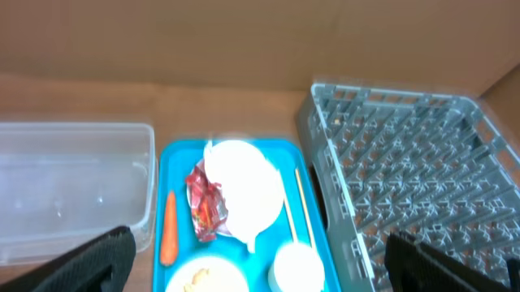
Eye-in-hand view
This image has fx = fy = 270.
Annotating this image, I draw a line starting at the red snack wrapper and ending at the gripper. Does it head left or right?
Right
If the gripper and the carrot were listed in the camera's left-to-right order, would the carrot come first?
Yes
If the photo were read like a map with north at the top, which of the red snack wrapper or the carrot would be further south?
The carrot
